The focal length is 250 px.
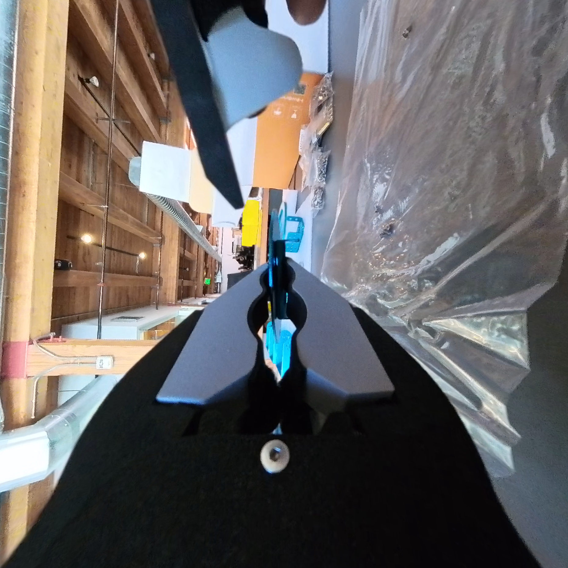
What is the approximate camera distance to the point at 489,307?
9.9cm

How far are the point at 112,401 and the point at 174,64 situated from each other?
13.3 cm

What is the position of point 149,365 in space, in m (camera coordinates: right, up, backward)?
(-0.040, -0.024, -0.072)

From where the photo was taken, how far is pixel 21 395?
221.1 centimetres

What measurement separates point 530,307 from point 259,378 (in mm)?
96

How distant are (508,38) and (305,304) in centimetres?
13.1

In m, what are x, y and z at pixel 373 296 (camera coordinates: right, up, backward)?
(0.067, -0.009, -0.184)

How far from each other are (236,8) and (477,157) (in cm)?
12.3

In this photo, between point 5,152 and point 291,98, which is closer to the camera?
point 291,98

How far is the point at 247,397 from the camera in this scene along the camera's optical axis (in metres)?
0.070

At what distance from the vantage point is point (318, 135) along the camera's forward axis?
1.042ft

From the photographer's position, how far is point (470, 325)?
0.107m

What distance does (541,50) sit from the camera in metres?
0.087

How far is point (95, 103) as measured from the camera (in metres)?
4.107

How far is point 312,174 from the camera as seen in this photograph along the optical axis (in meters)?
0.342

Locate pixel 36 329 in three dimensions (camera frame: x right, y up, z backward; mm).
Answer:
(-2372, -435, -2328)

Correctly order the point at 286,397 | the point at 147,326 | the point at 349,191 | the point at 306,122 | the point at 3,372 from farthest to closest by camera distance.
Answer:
the point at 147,326, the point at 3,372, the point at 306,122, the point at 349,191, the point at 286,397

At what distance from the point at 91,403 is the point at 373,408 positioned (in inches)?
151.79

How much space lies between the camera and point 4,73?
192.9cm

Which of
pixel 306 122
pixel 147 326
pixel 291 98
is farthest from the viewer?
pixel 147 326

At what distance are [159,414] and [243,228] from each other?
5.342 feet

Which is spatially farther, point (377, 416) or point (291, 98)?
point (291, 98)
